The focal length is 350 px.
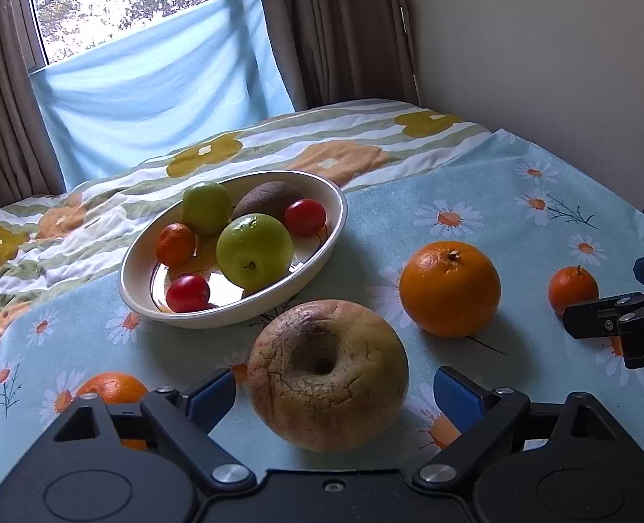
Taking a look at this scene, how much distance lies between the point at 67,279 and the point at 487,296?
0.913 metres

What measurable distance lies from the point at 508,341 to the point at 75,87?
5.703ft

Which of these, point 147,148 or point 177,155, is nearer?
point 177,155

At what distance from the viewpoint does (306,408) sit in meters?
0.127

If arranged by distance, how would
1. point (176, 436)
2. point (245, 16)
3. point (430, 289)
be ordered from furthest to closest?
point (245, 16), point (430, 289), point (176, 436)

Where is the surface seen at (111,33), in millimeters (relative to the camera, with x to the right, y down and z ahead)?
(-907, -1006, 1069)

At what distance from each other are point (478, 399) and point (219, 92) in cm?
159.8

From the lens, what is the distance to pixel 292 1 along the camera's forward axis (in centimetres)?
112.8

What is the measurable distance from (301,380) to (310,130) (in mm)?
1026

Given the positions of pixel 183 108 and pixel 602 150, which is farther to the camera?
pixel 183 108

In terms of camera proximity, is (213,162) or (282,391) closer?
(282,391)

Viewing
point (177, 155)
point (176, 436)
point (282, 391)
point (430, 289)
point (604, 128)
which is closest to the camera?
point (176, 436)

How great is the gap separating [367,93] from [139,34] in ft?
3.411

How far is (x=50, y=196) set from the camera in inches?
46.42

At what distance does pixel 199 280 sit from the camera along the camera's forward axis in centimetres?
24.1

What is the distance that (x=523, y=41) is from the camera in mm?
712

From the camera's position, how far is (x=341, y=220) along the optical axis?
0.827 feet

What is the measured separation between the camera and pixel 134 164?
4.624ft

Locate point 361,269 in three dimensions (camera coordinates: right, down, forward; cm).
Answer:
(3.0, 0.6, 26.1)

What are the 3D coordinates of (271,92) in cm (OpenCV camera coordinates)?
(-23.3, -77.4, 146.1)

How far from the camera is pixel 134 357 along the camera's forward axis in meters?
0.232

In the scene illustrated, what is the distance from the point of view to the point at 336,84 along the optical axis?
4.505 ft

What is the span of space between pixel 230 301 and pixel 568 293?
0.232 metres
